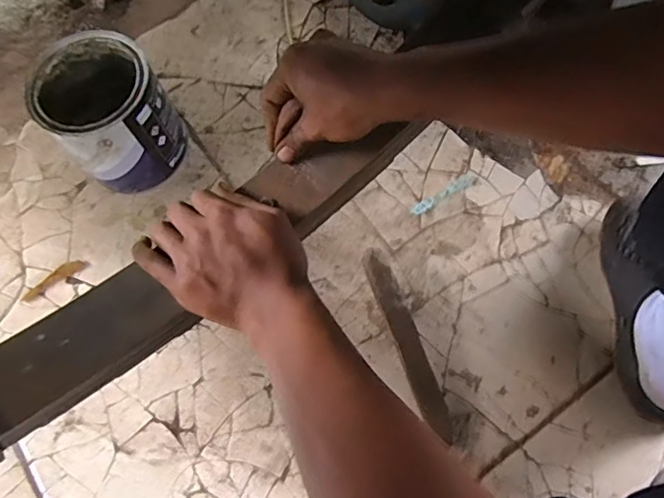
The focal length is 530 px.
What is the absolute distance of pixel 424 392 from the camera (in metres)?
0.591

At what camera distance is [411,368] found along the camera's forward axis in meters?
0.596

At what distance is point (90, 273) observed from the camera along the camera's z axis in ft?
2.287

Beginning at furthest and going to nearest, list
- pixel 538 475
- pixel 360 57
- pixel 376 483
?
pixel 538 475
pixel 360 57
pixel 376 483

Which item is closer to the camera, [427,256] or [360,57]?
[360,57]

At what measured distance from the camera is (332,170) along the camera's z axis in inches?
18.14

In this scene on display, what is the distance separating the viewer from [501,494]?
0.581 m

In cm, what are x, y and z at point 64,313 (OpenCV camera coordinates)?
(-19.9, 4.8, 39.3)

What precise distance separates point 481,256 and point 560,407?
19.9 centimetres

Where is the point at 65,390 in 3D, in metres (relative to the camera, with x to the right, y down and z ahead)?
(-0.188, 0.100, 0.373)

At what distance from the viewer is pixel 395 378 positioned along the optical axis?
62.9cm

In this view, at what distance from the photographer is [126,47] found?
64.0cm

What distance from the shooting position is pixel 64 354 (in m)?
0.382

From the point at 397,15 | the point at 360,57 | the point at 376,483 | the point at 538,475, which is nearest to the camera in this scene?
the point at 376,483

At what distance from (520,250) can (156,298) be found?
0.466 meters

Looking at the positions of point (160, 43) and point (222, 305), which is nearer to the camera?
point (222, 305)

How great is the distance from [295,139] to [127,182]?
0.362 m

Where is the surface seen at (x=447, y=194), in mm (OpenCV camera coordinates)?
(157, -74, 720)

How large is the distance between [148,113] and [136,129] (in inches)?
1.01

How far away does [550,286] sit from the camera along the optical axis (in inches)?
25.88

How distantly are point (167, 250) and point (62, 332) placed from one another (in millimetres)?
95

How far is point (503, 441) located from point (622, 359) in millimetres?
161
